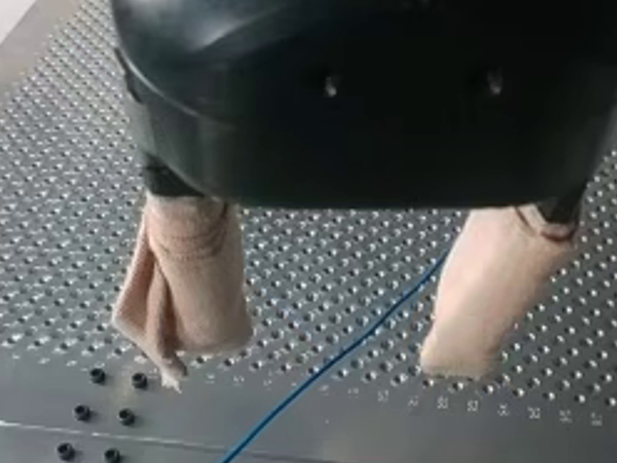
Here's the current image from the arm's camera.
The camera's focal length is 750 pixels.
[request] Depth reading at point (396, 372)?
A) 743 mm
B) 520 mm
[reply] B)
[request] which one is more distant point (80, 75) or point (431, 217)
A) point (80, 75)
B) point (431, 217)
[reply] A)
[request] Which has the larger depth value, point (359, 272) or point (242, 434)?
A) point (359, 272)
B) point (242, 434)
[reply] A)
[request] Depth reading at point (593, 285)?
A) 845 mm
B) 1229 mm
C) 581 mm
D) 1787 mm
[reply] C)
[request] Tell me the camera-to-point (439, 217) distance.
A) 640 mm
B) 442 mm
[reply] A)
